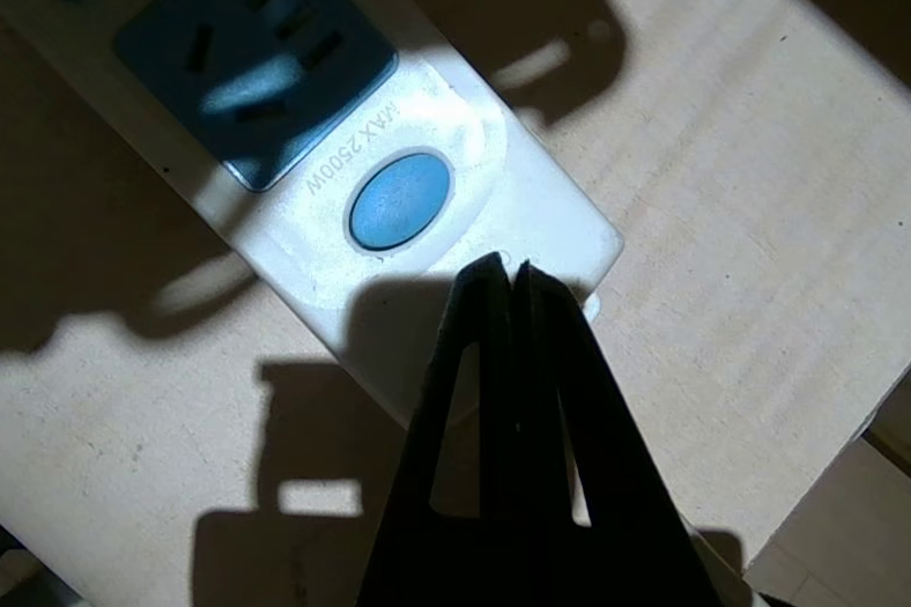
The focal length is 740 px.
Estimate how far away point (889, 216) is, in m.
0.174
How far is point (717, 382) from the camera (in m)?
0.177
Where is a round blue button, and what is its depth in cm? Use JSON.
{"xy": [400, 199], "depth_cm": 14.0}
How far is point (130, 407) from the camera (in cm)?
16.7
